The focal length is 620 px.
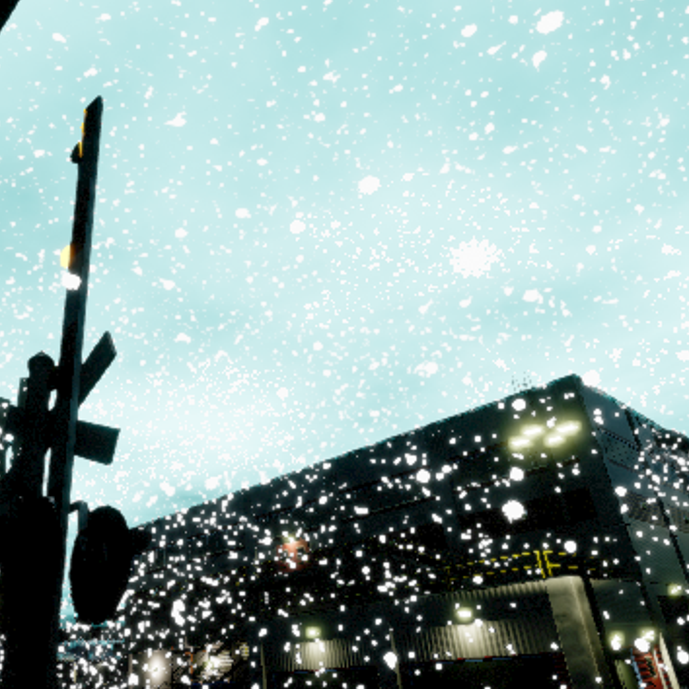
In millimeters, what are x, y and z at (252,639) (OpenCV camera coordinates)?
(-5007, 15457, 31621)

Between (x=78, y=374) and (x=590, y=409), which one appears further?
(x=590, y=409)

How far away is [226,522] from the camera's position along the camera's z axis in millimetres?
46905

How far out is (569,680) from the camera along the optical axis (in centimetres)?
2287

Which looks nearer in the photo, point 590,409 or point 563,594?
point 563,594

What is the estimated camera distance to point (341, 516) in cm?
4045

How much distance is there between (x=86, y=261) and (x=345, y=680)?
93.1 feet

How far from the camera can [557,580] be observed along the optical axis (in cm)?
2383

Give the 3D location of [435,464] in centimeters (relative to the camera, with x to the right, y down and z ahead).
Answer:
(487, 709, 3730)

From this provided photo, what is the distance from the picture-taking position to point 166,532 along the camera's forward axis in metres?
51.1

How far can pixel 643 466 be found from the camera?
38490 mm

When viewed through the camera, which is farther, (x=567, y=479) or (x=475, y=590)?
(x=567, y=479)

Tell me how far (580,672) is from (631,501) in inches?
521

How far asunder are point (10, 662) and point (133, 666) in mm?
54060

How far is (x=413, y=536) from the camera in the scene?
37.0 metres

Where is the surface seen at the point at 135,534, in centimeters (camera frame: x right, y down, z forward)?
(-146, 132, 407)

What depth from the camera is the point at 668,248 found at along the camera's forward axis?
12.1 metres

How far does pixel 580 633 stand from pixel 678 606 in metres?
14.3

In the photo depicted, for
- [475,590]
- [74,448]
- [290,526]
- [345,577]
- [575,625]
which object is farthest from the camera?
[290,526]

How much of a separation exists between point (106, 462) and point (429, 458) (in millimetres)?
34711

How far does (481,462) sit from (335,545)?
36.1 ft

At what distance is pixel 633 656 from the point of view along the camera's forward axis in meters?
25.9

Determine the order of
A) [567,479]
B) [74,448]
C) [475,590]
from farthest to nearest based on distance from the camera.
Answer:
[567,479]
[475,590]
[74,448]
